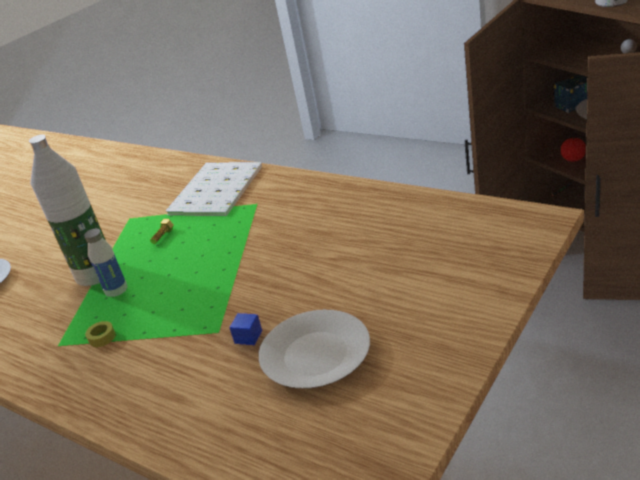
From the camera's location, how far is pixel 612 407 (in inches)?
69.77

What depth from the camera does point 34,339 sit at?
1.350m

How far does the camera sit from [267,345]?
1.189 meters

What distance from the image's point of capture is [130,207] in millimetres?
1719

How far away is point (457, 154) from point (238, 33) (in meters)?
2.501

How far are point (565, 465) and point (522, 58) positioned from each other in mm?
1252

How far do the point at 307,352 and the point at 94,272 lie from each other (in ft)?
1.729

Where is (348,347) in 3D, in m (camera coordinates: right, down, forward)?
(0.046, 0.173, 1.166)

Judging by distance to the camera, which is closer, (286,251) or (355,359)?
(355,359)

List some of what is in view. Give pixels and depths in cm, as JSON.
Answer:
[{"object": "plate", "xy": [314, 348], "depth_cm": 118.1}, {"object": "bottle", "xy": [64, 207], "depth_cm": 136.7}]

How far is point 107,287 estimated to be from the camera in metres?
1.406

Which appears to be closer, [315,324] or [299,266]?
[315,324]

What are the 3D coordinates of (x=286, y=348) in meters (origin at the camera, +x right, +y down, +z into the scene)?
(-0.055, 0.179, 1.193)

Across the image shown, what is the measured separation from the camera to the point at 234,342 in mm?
1230

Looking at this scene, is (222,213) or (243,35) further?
(243,35)

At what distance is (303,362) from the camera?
1158 mm

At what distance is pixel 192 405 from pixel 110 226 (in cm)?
66.6

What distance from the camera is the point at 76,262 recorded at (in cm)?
143.5
